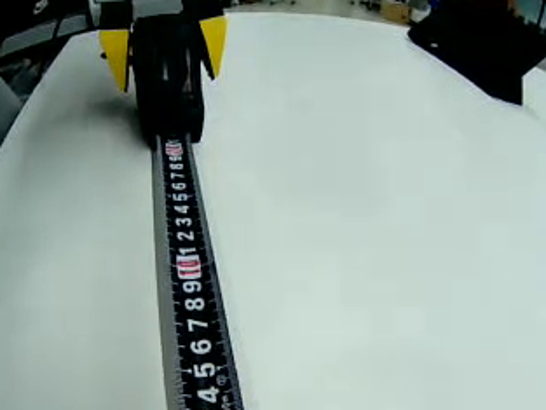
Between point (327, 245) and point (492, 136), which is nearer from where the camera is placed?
point (327, 245)

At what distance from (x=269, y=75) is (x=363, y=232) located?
22.1 centimetres

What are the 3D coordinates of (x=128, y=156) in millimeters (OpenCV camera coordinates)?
(-97, -37, 241)

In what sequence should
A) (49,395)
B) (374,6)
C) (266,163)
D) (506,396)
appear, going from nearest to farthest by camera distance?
(49,395)
(506,396)
(266,163)
(374,6)

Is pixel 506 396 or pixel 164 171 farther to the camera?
pixel 164 171

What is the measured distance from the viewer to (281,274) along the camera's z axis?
17.6cm

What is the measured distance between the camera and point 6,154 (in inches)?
9.66

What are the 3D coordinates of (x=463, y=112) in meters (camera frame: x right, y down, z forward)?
(0.213, -0.113, 0.372)

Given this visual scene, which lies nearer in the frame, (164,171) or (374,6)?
(164,171)

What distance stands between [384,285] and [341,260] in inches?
1.01

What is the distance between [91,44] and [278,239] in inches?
17.83

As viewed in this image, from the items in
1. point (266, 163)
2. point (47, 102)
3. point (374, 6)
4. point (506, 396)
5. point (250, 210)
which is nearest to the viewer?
point (506, 396)

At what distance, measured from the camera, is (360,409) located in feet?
0.426

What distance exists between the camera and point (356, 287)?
176 mm

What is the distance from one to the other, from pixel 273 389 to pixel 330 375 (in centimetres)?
2.5

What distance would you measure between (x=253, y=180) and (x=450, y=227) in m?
0.128

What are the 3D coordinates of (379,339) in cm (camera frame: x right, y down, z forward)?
(5.0, 5.8, 15.5)

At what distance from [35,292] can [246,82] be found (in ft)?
0.871

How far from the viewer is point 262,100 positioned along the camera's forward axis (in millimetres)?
316

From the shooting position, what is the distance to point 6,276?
0.158 m

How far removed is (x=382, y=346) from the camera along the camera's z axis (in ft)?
0.500

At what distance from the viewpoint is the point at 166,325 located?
142 mm

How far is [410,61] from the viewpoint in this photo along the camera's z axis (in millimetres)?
477
